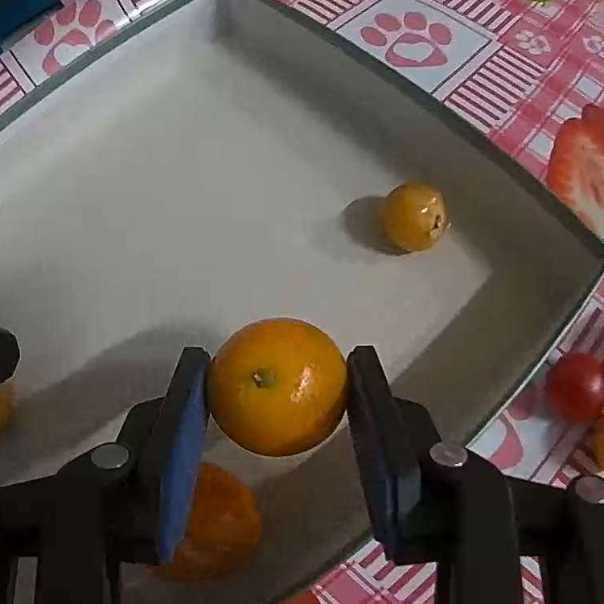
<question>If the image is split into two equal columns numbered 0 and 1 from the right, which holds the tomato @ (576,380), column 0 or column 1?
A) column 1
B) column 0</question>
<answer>B</answer>
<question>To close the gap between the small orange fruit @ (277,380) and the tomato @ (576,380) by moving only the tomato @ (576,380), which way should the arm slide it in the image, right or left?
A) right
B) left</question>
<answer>B</answer>
